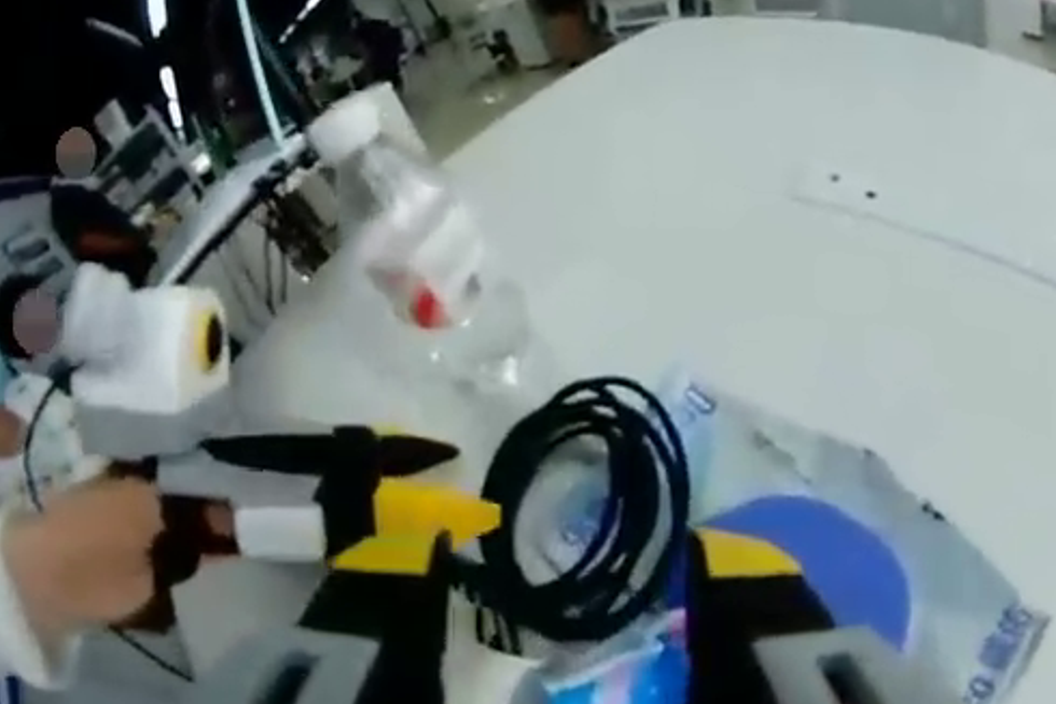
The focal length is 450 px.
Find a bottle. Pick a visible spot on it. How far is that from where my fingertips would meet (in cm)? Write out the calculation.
Where the fingertips would meet: at (595, 522), depth ≈ 12.8 cm
Bottle: at (412, 235), depth ≈ 18.5 cm
Forward = object depth - fingertip depth = 18.5 - 12.8 = 5.7 cm
Right of the fingertips ≈ -7.4 cm
Down from the fingertips ≈ -10.0 cm
Total distance = √(forward² + right² + down²) = √(5.7² + (-7.4)² + (-10.0)²) = 13.7 cm
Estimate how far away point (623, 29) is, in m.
2.32
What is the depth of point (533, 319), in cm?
29.8
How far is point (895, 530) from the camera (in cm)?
12.6
